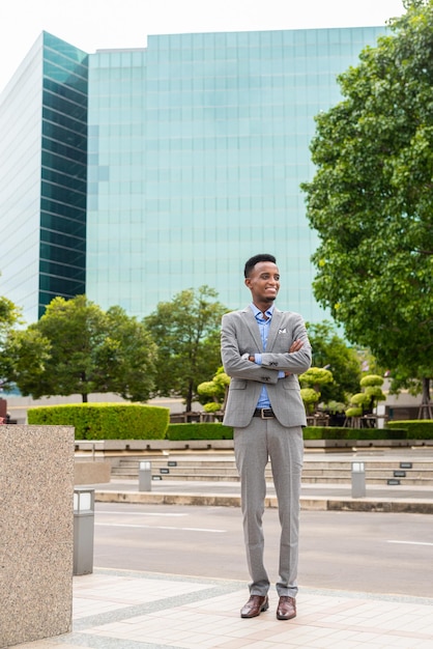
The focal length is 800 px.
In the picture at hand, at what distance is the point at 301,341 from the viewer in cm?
494

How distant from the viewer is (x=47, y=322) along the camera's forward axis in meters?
48.7

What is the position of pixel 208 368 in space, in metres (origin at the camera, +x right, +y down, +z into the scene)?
(-0.53, 2.98, 54.38)

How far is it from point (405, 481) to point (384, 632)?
1436cm

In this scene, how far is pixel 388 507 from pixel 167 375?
4194cm

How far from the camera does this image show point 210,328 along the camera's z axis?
56125 millimetres

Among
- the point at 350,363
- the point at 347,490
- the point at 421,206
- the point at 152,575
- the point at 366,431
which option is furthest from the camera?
the point at 350,363

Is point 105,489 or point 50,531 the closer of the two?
point 50,531

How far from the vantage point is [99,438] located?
26812mm

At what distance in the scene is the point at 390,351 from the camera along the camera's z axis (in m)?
24.4

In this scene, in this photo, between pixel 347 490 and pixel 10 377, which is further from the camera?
pixel 10 377

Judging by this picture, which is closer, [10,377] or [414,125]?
[414,125]

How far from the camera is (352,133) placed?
83.0ft

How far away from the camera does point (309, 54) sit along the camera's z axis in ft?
262

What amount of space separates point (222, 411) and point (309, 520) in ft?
99.5

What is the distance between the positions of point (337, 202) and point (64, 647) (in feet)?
69.2

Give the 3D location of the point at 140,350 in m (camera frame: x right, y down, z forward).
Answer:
(-4.69, 1.63, 49.41)

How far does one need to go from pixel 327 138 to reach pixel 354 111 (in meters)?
1.35

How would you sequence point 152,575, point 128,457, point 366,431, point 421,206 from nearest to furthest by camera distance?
point 152,575, point 421,206, point 128,457, point 366,431

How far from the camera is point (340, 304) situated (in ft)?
76.5

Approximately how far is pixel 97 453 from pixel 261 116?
2337 inches

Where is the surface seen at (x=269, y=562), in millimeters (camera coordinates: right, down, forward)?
(530, 2364, 7980)

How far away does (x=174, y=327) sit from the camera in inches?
2202
